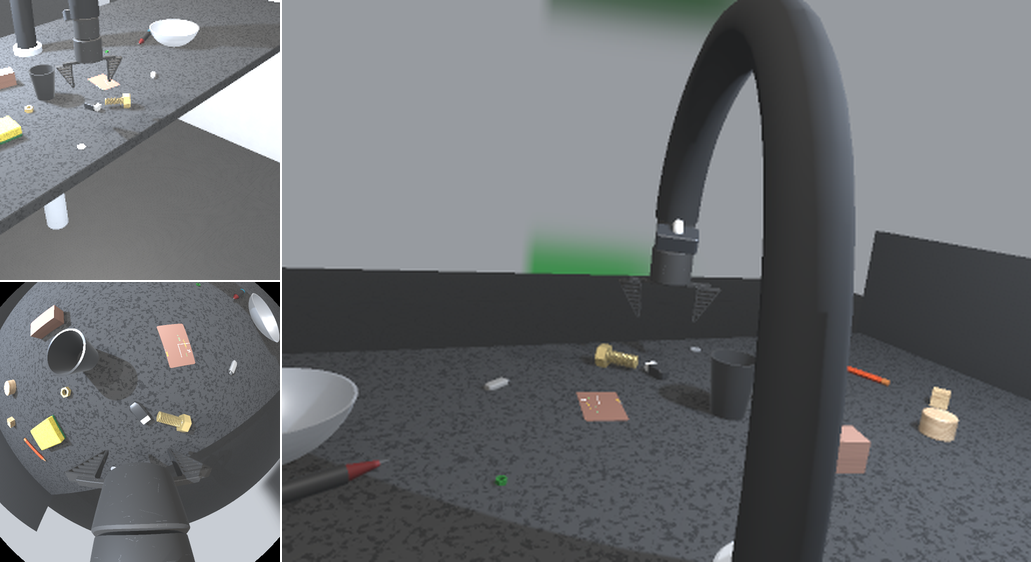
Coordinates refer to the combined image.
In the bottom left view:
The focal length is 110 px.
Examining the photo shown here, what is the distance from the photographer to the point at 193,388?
7.72 inches

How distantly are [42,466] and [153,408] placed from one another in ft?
1.426

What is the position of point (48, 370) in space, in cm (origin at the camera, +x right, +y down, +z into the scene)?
(-20.1, -11.3, 17.0)

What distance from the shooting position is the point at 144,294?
11.8cm

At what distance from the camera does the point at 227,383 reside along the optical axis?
0.189m

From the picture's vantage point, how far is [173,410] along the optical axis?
0.213 meters

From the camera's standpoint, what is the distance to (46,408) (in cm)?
20.3

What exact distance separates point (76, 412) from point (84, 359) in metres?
0.130

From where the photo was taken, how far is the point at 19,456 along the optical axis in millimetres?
270

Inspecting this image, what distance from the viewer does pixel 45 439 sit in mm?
205

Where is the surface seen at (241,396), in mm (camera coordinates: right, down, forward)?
(260, -64, 199)

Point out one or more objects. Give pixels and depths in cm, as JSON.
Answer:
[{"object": "bolt", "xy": [175, 421], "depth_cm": 19.5}, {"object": "sponge", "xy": [48, 433], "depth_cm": 19.9}, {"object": "nut", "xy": [64, 393], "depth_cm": 18.9}, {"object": "pencil", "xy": [34, 449], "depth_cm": 24.3}, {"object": "cup", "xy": [70, 353], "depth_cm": 14.2}, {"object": "card", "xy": [176, 345], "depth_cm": 16.4}]

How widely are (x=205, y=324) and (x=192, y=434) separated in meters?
0.248

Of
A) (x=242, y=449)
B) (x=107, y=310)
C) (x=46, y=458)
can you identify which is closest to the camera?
(x=107, y=310)

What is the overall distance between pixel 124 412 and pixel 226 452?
174.0cm

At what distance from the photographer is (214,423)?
0.225m

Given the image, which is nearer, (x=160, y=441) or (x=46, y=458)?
(x=160, y=441)

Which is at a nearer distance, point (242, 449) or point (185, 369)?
point (185, 369)
